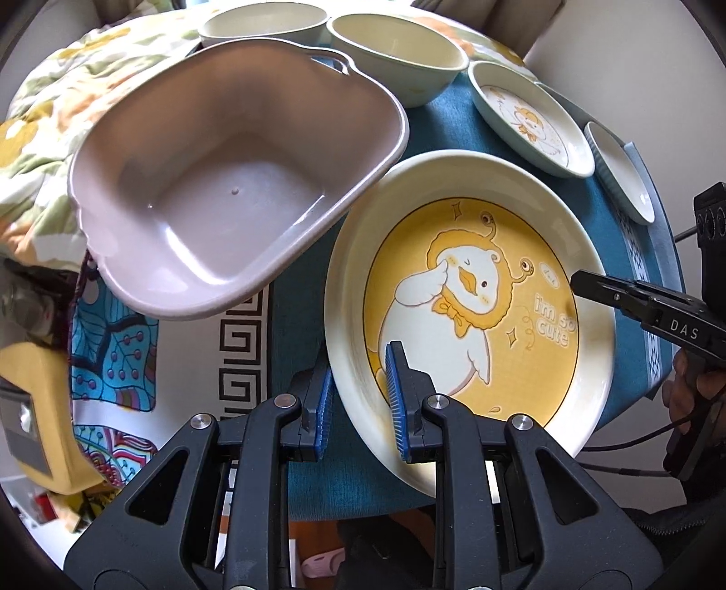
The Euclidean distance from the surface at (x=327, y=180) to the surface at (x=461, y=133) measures one hundred seventy millimetres.
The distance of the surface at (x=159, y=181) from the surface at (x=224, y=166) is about fifty-one millimetres.
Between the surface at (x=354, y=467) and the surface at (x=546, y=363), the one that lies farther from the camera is the surface at (x=546, y=363).
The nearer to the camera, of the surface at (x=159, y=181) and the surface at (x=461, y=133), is the surface at (x=159, y=181).
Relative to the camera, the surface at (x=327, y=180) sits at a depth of one hundred seventy-eight millimetres.
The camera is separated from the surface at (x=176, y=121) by one hundred thirty-eight millimetres.
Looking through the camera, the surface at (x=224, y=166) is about one hundred seventy-two millimetres away.
